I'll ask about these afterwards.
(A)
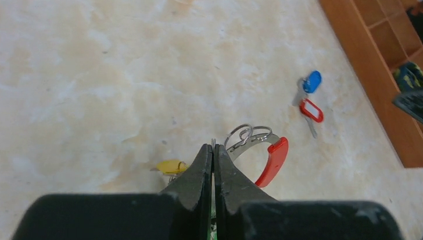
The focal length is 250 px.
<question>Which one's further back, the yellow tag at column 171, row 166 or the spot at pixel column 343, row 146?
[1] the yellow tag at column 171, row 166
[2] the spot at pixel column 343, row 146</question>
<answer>2</answer>
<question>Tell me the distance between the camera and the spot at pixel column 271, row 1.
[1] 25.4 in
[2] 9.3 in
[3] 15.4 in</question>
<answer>3</answer>
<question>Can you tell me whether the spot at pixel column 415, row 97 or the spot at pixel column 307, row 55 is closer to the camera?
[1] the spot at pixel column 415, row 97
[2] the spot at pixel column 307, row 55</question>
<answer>1</answer>
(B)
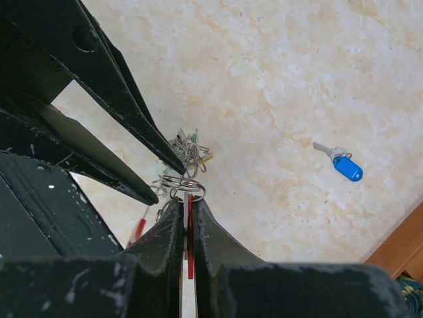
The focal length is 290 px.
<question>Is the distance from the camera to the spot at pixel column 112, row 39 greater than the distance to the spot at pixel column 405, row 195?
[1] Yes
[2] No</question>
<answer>2</answer>
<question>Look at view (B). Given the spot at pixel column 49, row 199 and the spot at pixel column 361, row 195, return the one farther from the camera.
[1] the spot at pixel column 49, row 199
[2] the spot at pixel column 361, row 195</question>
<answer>2</answer>
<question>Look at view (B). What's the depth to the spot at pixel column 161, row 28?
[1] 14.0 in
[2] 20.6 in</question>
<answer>1</answer>
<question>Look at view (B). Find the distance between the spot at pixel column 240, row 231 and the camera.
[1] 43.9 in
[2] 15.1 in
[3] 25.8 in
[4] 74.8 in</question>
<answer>2</answer>
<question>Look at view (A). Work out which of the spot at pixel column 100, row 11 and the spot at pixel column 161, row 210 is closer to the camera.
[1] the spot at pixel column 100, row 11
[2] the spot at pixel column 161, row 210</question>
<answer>2</answer>
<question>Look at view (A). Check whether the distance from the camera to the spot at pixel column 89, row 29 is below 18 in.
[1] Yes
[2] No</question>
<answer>1</answer>
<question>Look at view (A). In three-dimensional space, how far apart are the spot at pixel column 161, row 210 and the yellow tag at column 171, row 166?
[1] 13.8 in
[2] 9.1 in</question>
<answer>2</answer>
